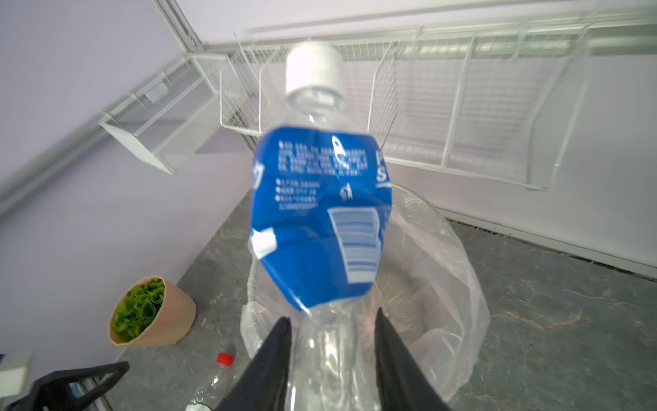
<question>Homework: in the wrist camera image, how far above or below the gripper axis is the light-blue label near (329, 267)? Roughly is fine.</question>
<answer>Up 0.02 m</answer>
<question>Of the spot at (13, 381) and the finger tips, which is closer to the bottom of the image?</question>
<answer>The spot at (13, 381)</answer>
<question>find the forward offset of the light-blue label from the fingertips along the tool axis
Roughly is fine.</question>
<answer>0.01 m</answer>
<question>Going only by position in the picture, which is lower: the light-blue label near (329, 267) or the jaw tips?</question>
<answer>The jaw tips</answer>
